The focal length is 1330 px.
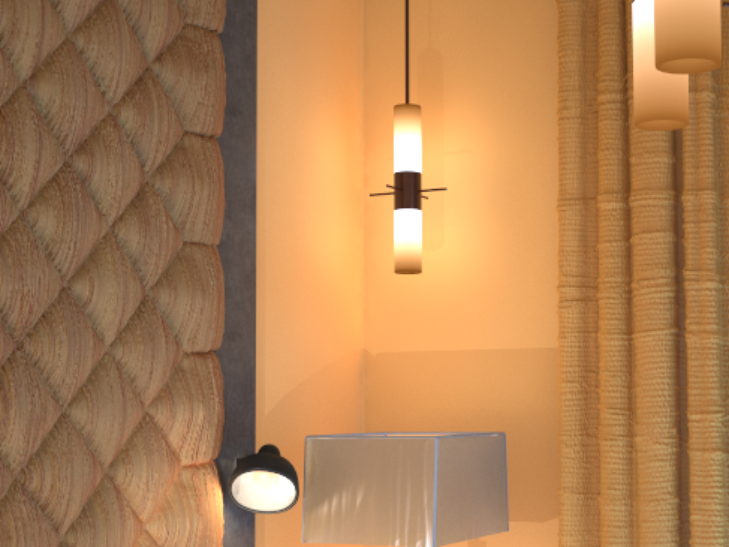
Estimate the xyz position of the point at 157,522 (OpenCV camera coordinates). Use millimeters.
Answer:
(-517, 627, 3402)

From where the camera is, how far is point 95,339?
127 inches

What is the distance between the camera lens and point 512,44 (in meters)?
4.31

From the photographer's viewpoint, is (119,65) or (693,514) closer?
(119,65)

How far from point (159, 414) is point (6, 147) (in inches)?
31.6

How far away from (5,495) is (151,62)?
1.18m

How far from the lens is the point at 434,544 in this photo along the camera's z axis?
3524mm

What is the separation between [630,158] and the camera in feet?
12.6

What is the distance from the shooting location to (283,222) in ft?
13.5

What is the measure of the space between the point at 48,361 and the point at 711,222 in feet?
6.06

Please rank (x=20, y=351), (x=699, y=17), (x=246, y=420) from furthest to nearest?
(x=246, y=420), (x=20, y=351), (x=699, y=17)

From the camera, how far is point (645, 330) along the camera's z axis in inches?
148

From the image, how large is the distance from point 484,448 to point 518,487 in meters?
0.40

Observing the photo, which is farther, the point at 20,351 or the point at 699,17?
the point at 20,351

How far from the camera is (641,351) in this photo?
12.4ft

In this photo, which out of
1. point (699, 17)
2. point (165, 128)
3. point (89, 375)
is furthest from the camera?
point (165, 128)

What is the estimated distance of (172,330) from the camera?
3.52m

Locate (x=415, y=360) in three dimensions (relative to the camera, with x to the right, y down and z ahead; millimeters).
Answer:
(169, 287, 4389)

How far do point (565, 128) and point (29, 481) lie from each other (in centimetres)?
188

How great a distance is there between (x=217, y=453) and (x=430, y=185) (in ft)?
4.15

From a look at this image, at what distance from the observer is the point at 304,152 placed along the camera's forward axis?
4.24 m

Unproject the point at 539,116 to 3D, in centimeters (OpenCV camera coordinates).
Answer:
(56, -50, 424)
